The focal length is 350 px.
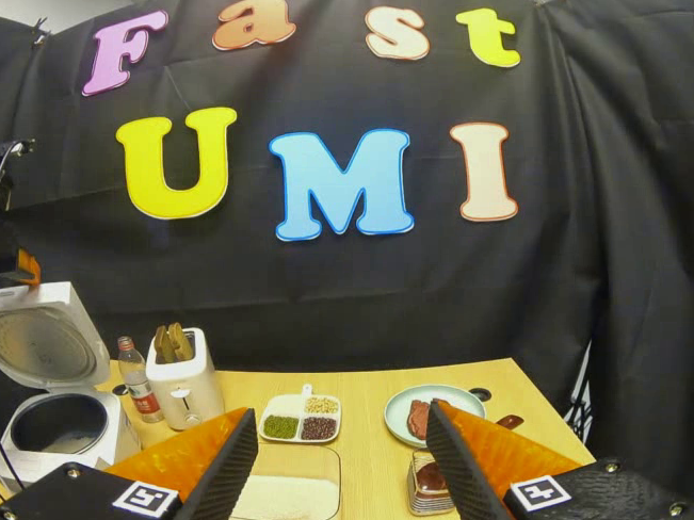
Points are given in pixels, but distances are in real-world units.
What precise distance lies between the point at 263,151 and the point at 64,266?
0.698m

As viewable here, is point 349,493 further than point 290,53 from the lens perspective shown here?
No

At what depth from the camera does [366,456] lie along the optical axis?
507mm

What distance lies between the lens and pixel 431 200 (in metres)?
0.860

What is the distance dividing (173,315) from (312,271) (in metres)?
0.403

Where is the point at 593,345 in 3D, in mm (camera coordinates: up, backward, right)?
(-295, -834, 771)

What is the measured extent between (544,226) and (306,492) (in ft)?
3.054

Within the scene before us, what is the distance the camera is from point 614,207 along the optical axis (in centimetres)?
74.0

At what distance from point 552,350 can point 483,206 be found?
52.9cm

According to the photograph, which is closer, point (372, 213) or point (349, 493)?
point (349, 493)

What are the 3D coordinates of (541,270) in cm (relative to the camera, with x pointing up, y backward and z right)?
(-2.9, -86.9, 55.5)

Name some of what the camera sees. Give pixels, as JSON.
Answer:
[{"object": "rice cooker", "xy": [52, 390]}]

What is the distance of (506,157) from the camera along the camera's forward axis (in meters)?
0.855

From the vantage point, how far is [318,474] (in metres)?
0.461

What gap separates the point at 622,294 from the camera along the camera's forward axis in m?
0.707

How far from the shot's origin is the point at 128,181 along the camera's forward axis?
73.9 centimetres

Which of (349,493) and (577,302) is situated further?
(577,302)

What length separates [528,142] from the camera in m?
0.851
